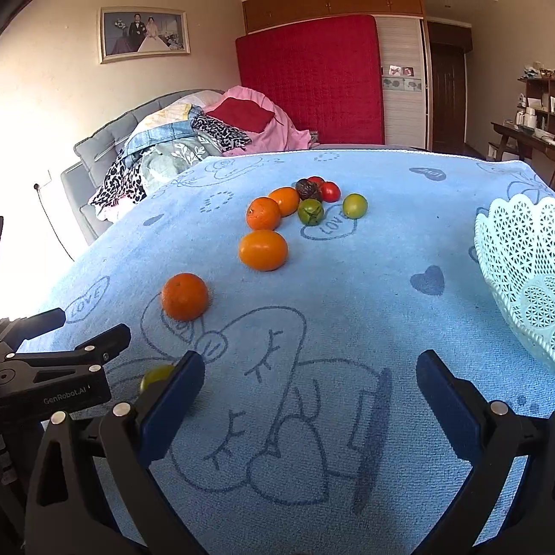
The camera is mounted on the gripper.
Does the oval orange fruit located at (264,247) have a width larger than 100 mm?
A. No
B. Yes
A.
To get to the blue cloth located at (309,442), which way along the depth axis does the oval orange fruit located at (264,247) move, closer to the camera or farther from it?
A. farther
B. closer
B.
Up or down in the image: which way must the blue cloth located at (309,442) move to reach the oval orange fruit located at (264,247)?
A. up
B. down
A.
